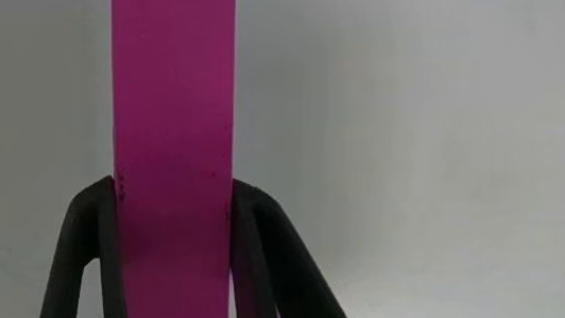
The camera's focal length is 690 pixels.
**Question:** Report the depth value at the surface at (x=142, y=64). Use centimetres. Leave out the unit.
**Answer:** 11.4

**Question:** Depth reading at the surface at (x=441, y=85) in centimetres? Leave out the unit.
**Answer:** 16.2

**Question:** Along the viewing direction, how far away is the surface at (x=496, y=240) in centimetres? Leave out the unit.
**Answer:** 17.1

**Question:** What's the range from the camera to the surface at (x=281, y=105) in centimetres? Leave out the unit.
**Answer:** 15.3

